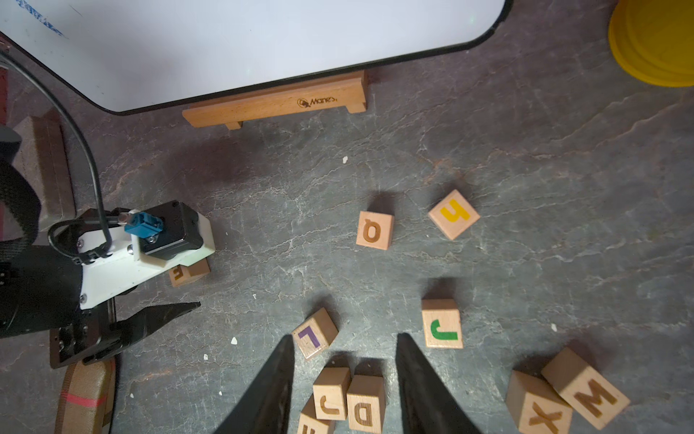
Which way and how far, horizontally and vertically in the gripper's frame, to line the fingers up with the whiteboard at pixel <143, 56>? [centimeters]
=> 18.5 cm left and 10.7 cm up
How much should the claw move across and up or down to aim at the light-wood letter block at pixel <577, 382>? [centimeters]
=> 16.9 cm right and 9.4 cm down
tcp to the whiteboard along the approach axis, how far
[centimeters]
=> Approximately 19.4 cm
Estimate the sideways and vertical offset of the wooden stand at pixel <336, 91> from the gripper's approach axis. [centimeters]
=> 0.8 cm left and 8.1 cm up
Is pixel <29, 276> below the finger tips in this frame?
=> No
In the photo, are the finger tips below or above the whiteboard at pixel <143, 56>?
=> Below
